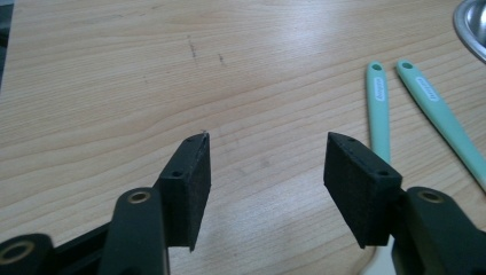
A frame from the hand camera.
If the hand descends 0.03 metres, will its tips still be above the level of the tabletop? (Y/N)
Y.

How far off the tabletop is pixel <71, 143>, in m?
It's 0.000 metres up.

